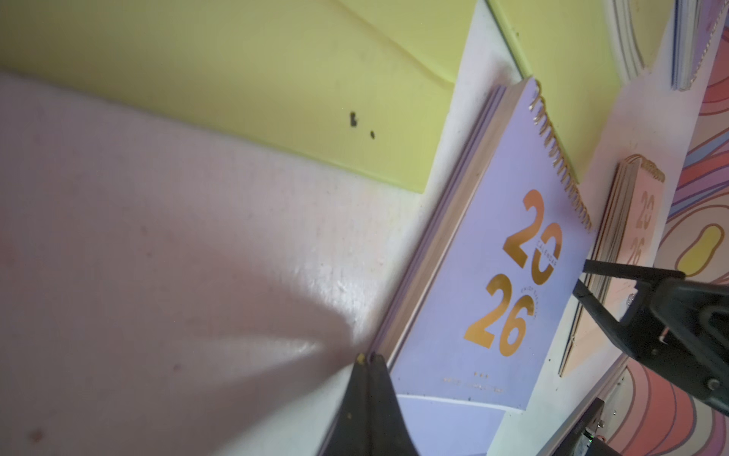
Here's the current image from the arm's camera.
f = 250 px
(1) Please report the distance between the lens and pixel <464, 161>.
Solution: About 10.8 centimeters.
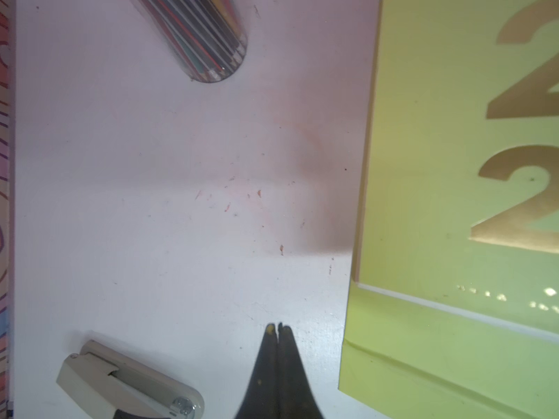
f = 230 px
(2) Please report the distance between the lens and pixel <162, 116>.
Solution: About 26.5 centimeters.
